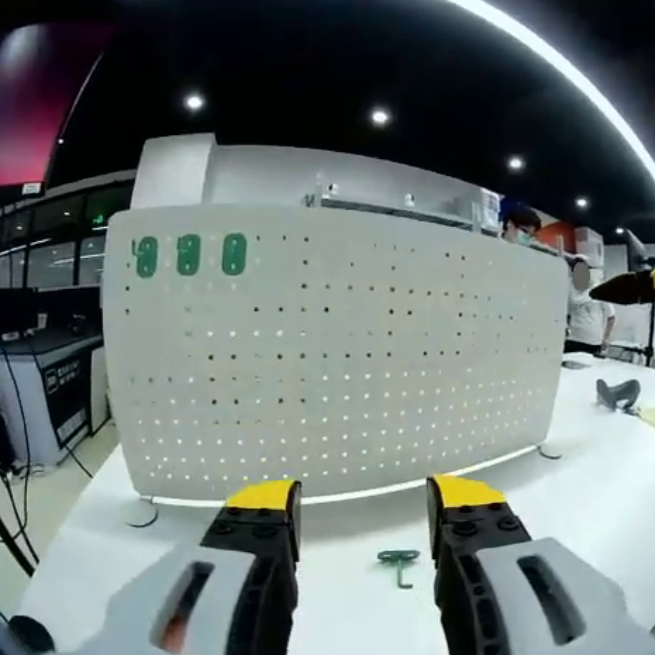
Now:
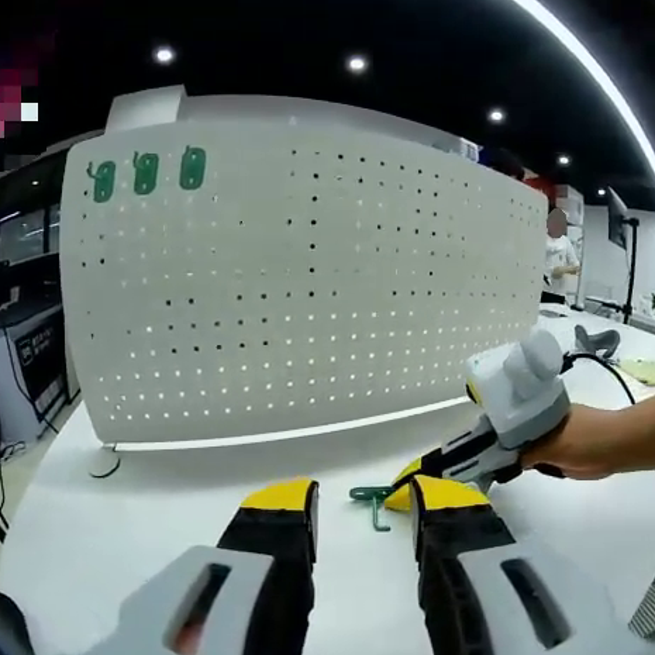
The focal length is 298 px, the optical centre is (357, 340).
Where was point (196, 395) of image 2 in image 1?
[231, 461]
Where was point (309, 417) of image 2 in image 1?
[338, 485]
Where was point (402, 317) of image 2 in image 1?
[427, 395]
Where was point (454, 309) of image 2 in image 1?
[476, 383]
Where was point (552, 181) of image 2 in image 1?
[572, 223]
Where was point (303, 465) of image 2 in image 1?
[330, 528]
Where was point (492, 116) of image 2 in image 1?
[511, 164]
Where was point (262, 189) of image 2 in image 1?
[299, 277]
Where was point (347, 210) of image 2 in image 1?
[377, 297]
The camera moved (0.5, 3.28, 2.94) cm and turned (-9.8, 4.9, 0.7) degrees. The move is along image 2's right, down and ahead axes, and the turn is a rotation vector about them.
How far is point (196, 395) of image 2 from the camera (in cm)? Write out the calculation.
Same point in image 1: (231, 461)
Lens distortion: too large to triangulate
Depth ≈ 29.5 cm
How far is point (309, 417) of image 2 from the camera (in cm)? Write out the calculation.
Same point in image 1: (338, 485)
Lens distortion: too large to triangulate
Depth ≈ 35.9 cm
